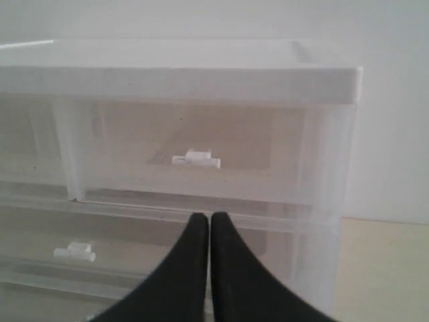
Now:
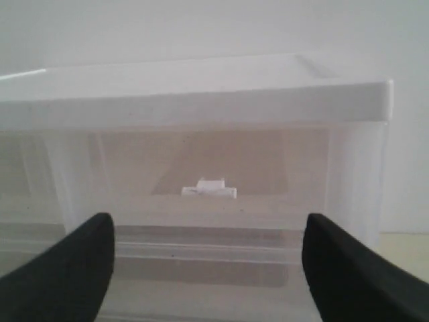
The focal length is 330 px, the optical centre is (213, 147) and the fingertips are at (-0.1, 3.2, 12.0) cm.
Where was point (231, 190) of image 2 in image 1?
[216, 160]
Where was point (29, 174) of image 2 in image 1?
[37, 135]
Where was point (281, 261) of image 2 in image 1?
[261, 227]
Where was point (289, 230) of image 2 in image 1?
[267, 201]
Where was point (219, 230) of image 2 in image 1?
[205, 198]
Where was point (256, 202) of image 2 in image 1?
[239, 175]
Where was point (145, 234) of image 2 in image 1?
[139, 198]
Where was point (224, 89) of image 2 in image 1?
[214, 66]
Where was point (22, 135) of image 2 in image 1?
[31, 99]
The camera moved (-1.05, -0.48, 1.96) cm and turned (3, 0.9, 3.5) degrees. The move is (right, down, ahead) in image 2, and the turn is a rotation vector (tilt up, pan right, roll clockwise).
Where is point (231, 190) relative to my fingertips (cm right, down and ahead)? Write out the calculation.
In image 1: (216, 160)
Lens distortion: small
Corrected for the turn = (216, 160) rotated by (-3, -0.9, -3.5) degrees = (212, 177)
Disparity in x = 212 - 231 = -19 px
Pixels from centre = 212 - 213 = -1 px
Depth = (focal length * move right - pixels from centre * move ahead) / disparity = (330 * (-1.05) - (-1) * 1.96) / (-19) = (-346.5 - (-1.96)) / (-19) = -344.54 / (-19) = 18.1 cm
Right of the camera = (x - centre x) * depth / focal length = (231 - 213) * 18.1 / 330 = 1.0 cm
Down from the camera = (y - centre y) * depth / focal length = (190 - 147) * 18.1 / 330 = 2.4 cm
From the fingertips = (right, down, depth) - fingertips = (1.0, 2.4, 18.1) - (-0.1, 3.2, 12.0) = (1.1, -0.8, 6.1) cm
Would closing now pinch that exact spot? no
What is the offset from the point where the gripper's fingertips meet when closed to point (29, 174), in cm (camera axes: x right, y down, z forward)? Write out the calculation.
In image 1: (37, 135)
Lens distortion: small, but the point shifts too little to triangulate reliably
Depth by eye ≈ 21.1 cm
Right of the camera ≈ -11.6 cm
Down from the camera ≈ 1.7 cm
From the fingertips = (right, down, depth) - fingertips = (-11.6, 1.7, 21.1) - (-0.1, 3.2, 12.0) = (-11.5, -1.5, 9.1) cm
Would closing now pinch that exact spot? no
